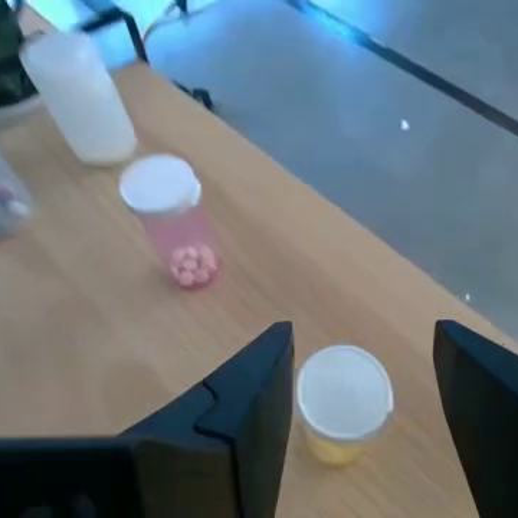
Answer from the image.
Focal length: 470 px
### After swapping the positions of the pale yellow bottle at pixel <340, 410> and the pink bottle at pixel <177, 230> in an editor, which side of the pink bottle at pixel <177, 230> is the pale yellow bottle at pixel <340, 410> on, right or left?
left

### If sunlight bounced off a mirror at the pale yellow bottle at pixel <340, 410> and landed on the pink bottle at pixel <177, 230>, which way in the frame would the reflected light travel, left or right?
left

